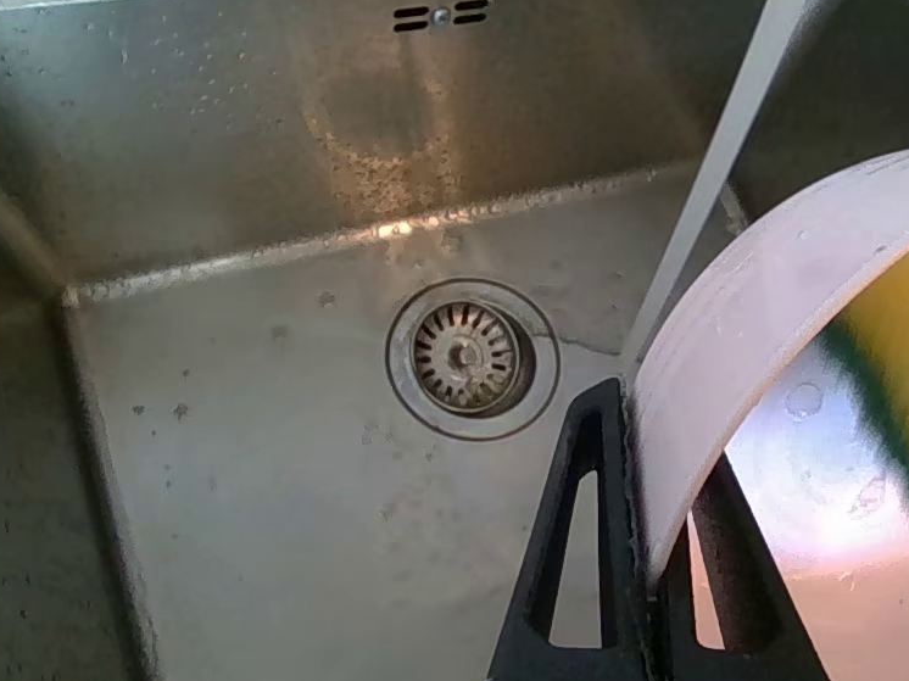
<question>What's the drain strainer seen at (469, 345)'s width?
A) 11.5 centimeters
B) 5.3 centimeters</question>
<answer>A</answer>
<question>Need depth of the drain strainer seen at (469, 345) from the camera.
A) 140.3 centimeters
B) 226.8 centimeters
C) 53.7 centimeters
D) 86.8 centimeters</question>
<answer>C</answer>
